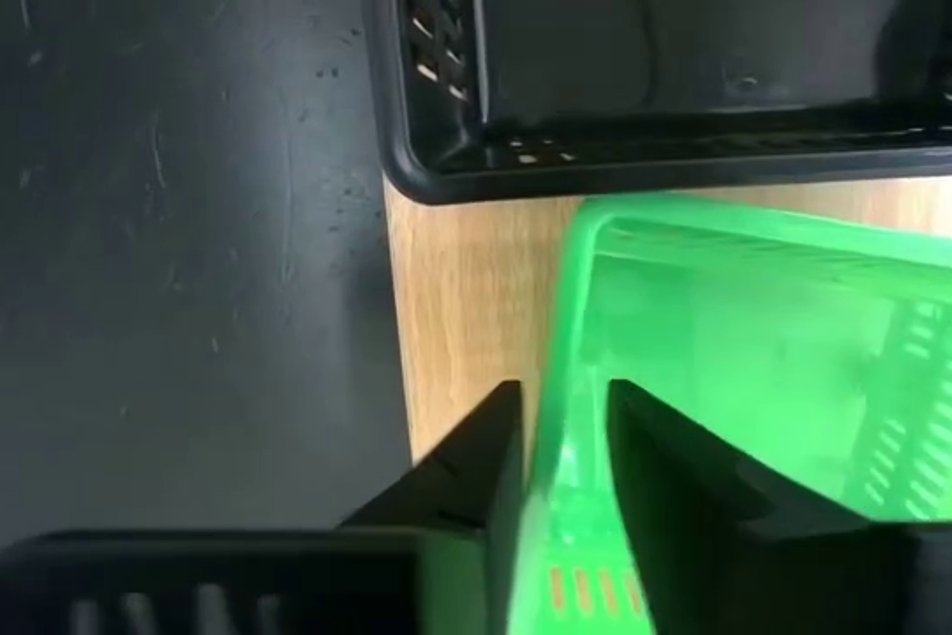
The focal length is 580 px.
Prompt: Distance, please: fingertips to the green basket at (x=810, y=353).
Response: around 8.5 centimeters

